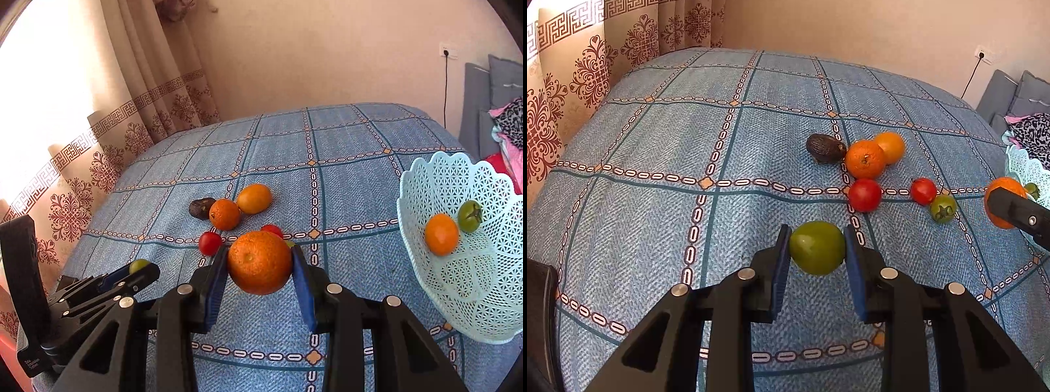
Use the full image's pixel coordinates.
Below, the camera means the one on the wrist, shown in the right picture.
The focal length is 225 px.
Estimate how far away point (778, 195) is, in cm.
17.8
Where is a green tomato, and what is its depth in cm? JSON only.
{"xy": [943, 207], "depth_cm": 18.3}
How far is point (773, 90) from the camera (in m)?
0.293
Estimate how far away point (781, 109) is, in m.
0.267
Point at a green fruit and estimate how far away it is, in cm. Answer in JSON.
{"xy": [817, 248], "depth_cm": 10.2}
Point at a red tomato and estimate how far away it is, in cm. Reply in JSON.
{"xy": [865, 195], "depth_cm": 17.7}
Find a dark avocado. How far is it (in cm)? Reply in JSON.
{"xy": [825, 147], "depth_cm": 20.1}
